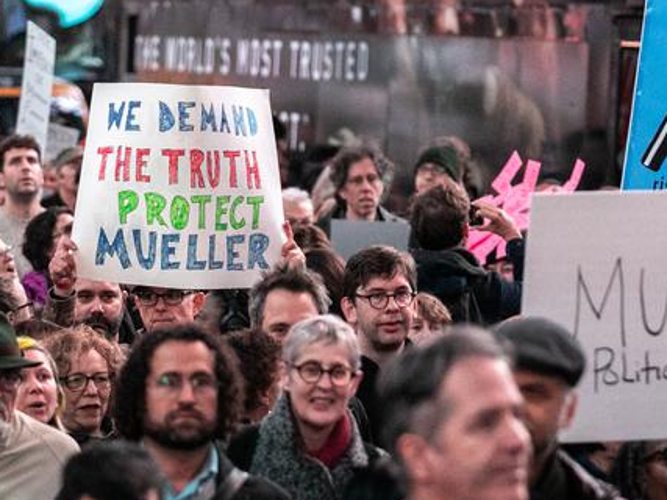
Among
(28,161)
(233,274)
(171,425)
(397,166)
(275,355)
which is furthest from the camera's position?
(397,166)

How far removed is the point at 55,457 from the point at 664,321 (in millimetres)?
1662

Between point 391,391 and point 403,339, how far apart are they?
3.80 meters

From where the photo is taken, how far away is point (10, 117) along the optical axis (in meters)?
32.0

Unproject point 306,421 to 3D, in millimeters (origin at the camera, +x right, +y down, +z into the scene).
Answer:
(-67, 430, 7449)

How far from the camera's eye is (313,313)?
900 cm

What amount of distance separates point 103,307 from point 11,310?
2.83 ft

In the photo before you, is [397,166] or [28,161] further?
[397,166]

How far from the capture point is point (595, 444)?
7.82m

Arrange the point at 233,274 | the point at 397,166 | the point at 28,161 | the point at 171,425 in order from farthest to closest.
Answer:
the point at 397,166 → the point at 28,161 → the point at 233,274 → the point at 171,425

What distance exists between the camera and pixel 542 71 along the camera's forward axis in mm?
18709

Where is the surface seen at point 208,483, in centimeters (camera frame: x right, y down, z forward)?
(-29, 54, 686)

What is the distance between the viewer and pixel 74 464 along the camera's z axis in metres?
5.87

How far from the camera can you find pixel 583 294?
7.49 m

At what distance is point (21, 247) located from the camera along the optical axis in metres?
13.5

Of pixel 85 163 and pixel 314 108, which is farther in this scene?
pixel 314 108

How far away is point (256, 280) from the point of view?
403 inches

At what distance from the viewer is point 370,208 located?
14.1 meters

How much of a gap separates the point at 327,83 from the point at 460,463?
18408mm

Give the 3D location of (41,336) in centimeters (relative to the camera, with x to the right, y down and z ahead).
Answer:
(-90, 27, 912)

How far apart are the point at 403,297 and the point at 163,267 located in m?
1.24

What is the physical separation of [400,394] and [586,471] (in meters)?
1.54
